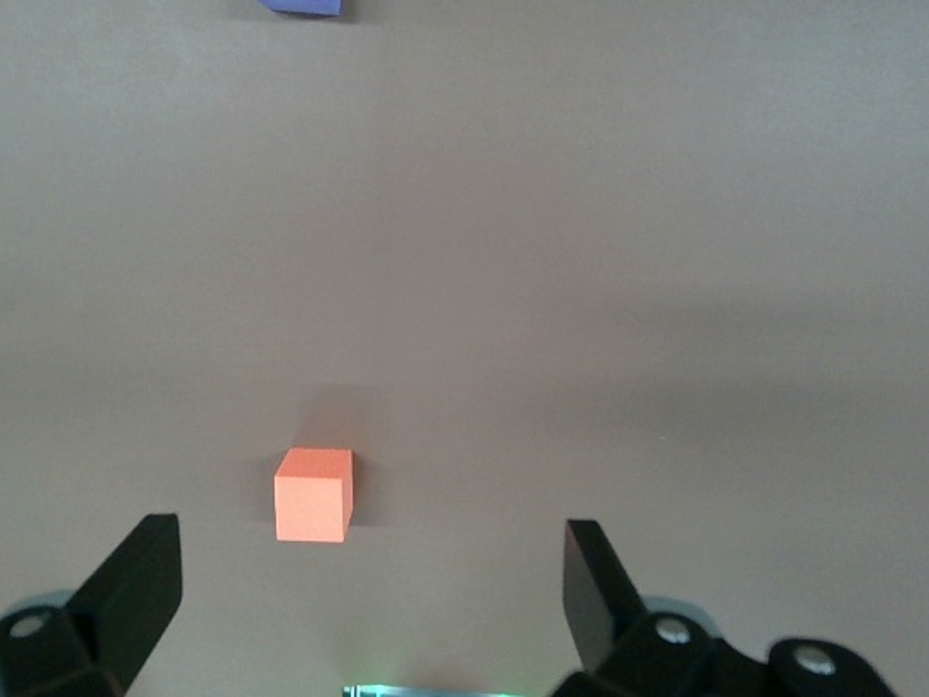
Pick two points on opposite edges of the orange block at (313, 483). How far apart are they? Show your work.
Physical size ≈ 8.2 cm
Opposite edges: (313, 448), (313, 540)
Apparent size = 540 - 448 = 92 px
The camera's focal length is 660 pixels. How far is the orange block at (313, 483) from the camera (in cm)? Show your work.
Distance = focal length · physical size / apparent size = 660 · 8.2 / 92 = 58.8 cm
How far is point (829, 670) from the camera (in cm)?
9.2
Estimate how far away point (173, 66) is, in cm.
55.5
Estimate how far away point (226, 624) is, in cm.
67.8
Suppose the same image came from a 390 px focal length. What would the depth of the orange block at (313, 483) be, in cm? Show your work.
Distance = focal length · physical size / apparent size = 390 · 8.2 / 92 = 34.8 cm
